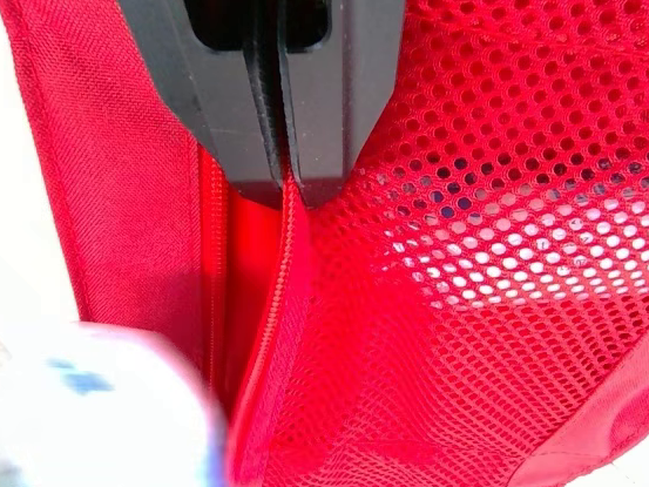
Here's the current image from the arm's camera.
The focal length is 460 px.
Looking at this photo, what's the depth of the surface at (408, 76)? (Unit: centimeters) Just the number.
9

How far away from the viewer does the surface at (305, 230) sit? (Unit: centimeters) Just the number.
9

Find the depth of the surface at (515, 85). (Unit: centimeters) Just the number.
9

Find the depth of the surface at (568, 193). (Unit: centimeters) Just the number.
9

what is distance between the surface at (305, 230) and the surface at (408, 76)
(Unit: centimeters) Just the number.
4

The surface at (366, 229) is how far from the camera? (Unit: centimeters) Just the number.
10

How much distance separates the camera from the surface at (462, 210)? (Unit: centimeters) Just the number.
10

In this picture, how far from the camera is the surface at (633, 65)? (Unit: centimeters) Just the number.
8

